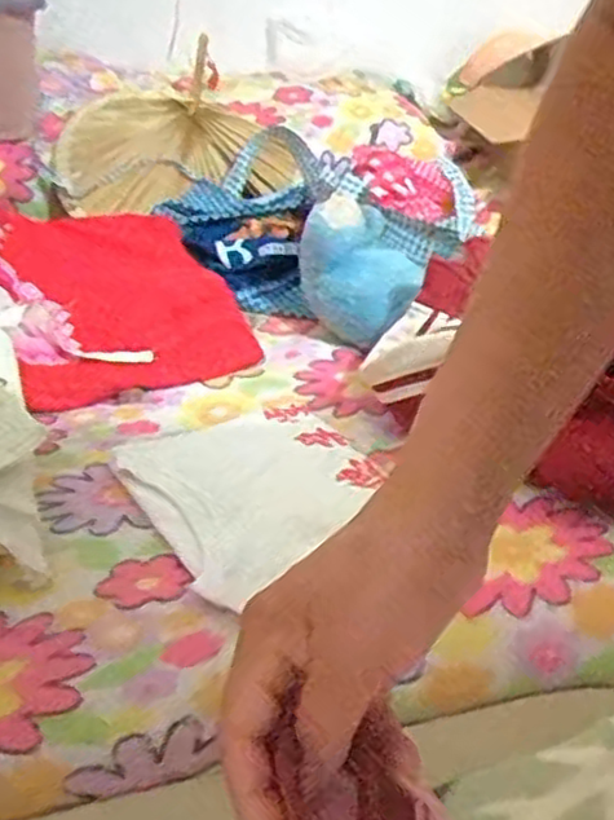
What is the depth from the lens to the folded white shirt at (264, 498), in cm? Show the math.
Opposite edges: (197, 594), (363, 453)
True span across the view ≈ 17.1 cm
Span in pixels = sqrt((363 - 197)^2 + (594 - 453)^2) = 218 px
Focal length ≈ 880 px
Distance from the camera = focal length * true span / span in pixels = 880 * 17.1 / 218 = 69.0 cm
